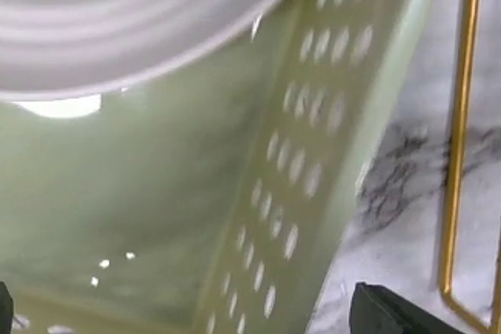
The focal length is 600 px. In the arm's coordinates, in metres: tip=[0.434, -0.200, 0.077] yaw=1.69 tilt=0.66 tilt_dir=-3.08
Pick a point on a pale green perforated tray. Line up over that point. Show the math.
Pale green perforated tray: at (168, 223)
Going straight down, the gripper lands at: (178, 243)
Offset right in the picture ≈ -0.003 m
Offset up in the picture ≈ 0.006 m
Picture right, in the arm's axes = (cos(yaw), sin(yaw)) = (cos(1.69), sin(1.69)) = (-0.119, 0.993)
Picture up, in the arm's axes = (-sin(yaw), cos(yaw)) = (-0.993, -0.119)
Move = offset right × picture right + offset up × picture up = -0.003 × (-0.119, 0.993) + 0.006 × (-0.993, -0.119) = (-0.006, -0.004) m
New position = tip + move = (0.434, -0.200) + (-0.006, -0.004) = (0.428, -0.204) m
Length of the move = √((-0.006)² + (-0.004)²) = 0.007 m
Lined up before the move (within 0.02 m)? 0.007 < 0.02, so yes
